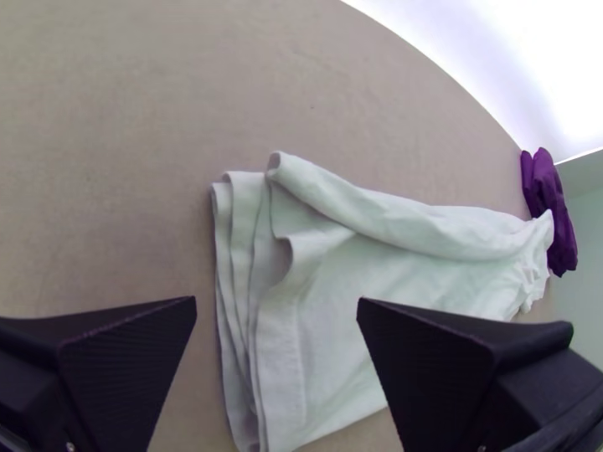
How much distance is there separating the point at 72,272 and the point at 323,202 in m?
0.12

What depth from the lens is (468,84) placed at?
1.388 ft

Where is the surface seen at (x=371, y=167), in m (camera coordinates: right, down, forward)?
(0.053, -0.044, 0.210)

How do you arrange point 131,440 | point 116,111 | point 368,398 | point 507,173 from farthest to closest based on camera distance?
point 507,173
point 368,398
point 116,111
point 131,440

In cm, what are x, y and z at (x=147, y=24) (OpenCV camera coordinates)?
(-9.7, -13.4, 13.5)

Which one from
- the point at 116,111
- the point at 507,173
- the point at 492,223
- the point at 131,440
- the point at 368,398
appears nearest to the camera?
the point at 131,440

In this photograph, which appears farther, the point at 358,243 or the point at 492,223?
the point at 492,223

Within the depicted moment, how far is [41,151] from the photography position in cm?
9.5

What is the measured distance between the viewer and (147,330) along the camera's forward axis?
68 mm

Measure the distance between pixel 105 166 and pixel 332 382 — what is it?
6.60 inches

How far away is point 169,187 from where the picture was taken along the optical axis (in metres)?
0.13

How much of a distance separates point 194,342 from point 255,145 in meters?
0.11

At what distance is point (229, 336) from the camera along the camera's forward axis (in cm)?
13.2

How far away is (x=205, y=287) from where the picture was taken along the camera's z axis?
0.13m

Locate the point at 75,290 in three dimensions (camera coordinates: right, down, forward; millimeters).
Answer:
(-99, 28, 97)

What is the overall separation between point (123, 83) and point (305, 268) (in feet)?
0.47

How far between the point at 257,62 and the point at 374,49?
0.16 m

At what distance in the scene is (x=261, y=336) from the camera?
13.5 cm

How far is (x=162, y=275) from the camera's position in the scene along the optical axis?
0.12 m

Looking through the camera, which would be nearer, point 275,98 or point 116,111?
point 116,111

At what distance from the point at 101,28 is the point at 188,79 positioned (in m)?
0.08

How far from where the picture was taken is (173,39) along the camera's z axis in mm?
144

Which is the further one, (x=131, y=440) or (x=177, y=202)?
(x=177, y=202)
